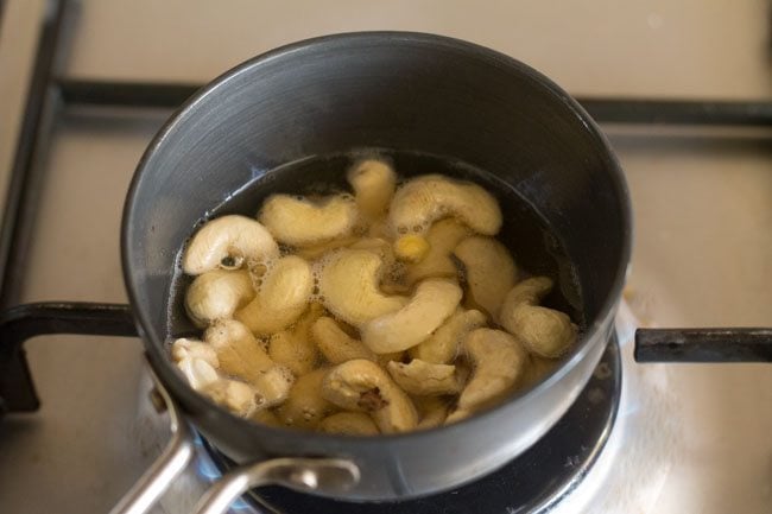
Whats the length of the cashew nut at 443,204
(in inches) 1
How far is the cashew nut at 443,204 from me, looking through this camera in inches? 16
